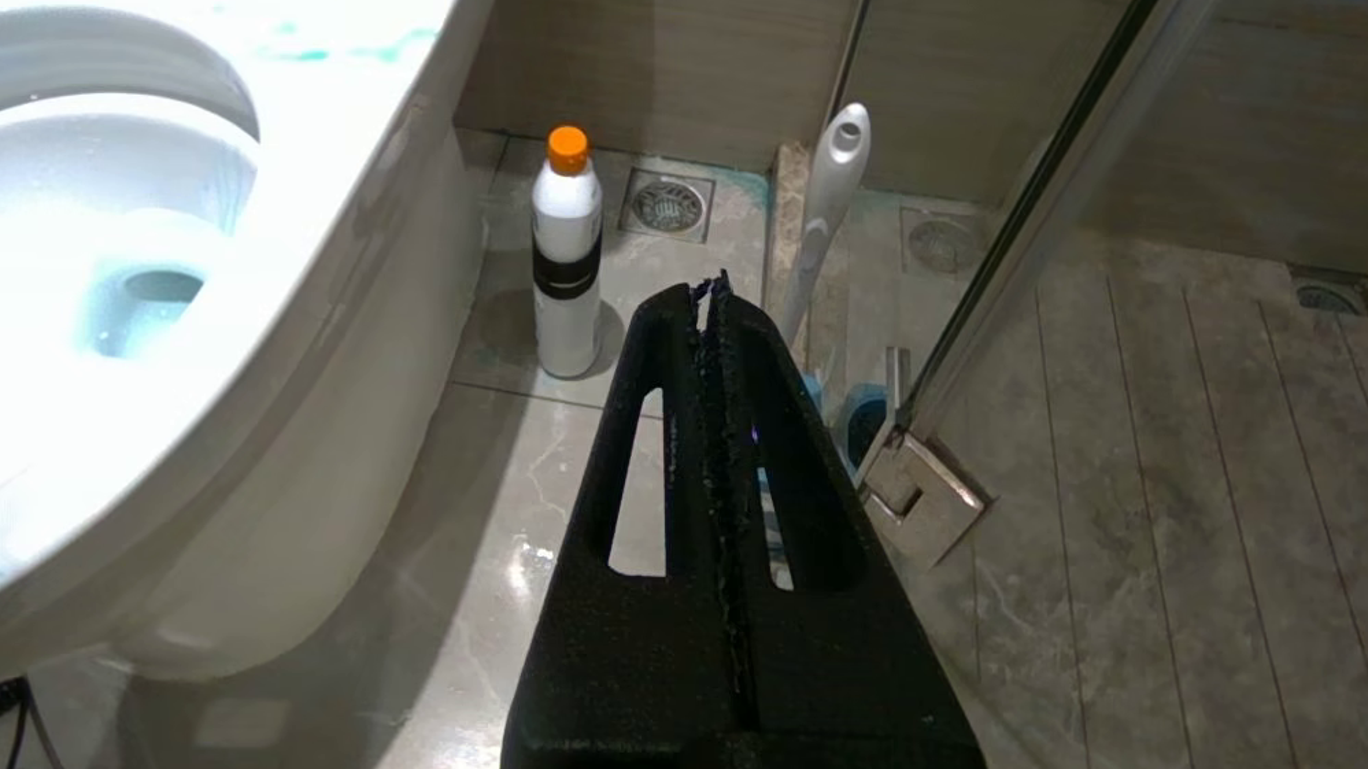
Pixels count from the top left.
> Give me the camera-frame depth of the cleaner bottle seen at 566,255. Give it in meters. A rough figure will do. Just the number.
0.74
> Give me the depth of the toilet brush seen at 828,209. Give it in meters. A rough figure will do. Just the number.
0.49
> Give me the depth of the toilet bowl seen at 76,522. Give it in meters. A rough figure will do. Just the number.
0.36
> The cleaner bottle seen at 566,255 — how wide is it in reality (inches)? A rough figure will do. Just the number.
2
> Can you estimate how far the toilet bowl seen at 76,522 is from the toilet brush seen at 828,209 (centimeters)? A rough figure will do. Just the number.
40
